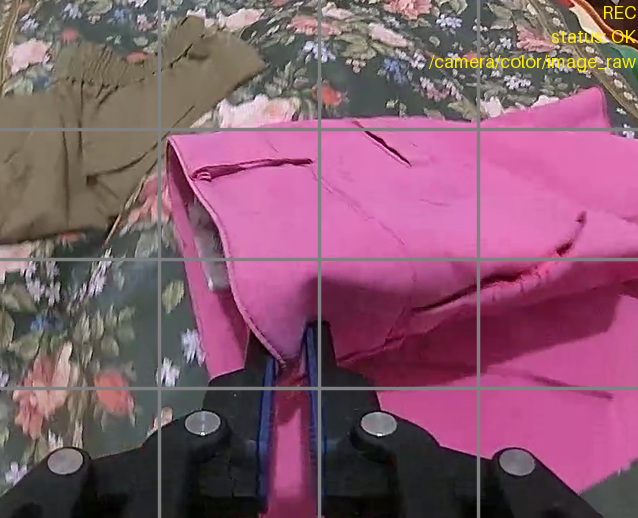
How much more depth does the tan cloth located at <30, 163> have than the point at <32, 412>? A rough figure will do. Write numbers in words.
eighty-eight millimetres

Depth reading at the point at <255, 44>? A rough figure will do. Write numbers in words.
three hundred fifty millimetres

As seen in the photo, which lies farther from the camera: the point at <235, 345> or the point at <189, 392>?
the point at <189, 392>

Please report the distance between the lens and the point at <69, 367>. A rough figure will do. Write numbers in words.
one hundred eighty-six millimetres

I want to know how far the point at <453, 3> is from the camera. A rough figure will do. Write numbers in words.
four hundred forty-six millimetres

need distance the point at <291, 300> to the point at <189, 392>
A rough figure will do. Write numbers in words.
one hundred one millimetres

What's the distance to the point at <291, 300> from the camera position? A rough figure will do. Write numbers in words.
one hundred eleven millimetres

